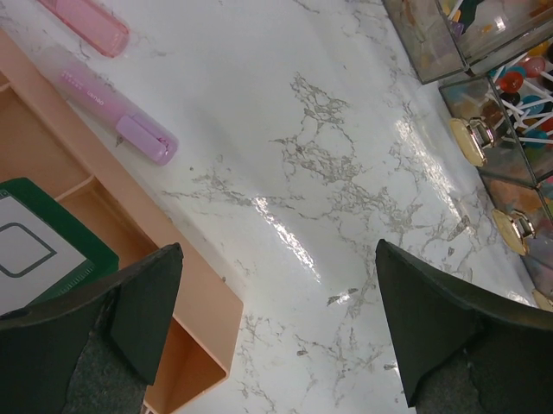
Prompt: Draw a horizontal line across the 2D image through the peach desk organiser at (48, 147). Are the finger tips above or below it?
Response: below

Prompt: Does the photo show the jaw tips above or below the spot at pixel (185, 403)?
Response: above

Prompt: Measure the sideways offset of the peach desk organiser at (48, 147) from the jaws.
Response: 16.9 cm left

